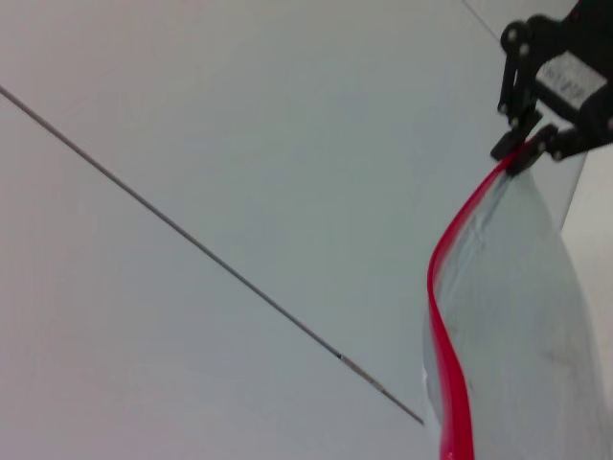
(1) The point at (401, 148) or the point at (178, 86), which one's closer?
Solution: The point at (178, 86).
(2) Checking: how far is the point at (170, 362) from my camera right now?
Solution: 37.4 cm.
(3) Which one's nearer, the point at (62, 189) or the point at (393, 382)?
Solution: The point at (62, 189).
(4) How far is the point at (393, 382) located from the point at (19, 121)?
Solution: 32.0 cm.
(5) Compute the norm of the vector from the point at (401, 148) to the point at (62, 189).
Solution: 27.8 cm.
(6) Quick sanity check: the point at (19, 121) more than 50 cm out from the camera? (yes/no)
Solution: No.
(7) Give the depth of the point at (104, 441) relative to the camera.
Solution: 35.1 cm.
